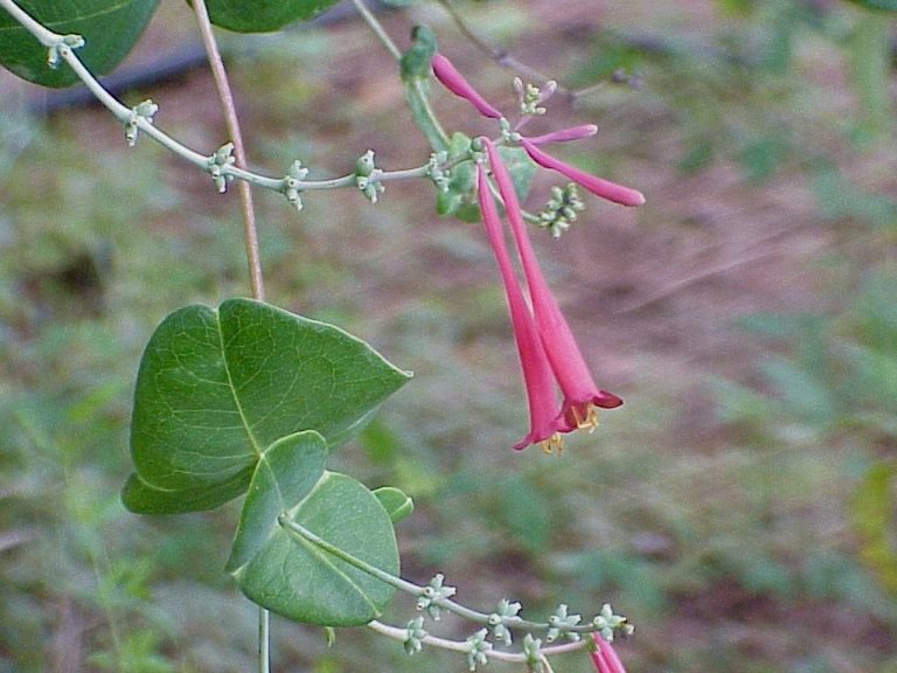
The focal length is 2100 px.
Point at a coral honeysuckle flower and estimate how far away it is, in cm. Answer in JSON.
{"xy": [523, 334], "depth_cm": 32.9}
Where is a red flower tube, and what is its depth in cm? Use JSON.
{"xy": [553, 318], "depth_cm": 33.1}
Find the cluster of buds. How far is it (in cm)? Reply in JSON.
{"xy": [561, 209], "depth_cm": 34.9}
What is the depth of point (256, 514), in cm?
31.7
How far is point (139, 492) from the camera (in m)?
0.34
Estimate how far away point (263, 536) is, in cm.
32.2
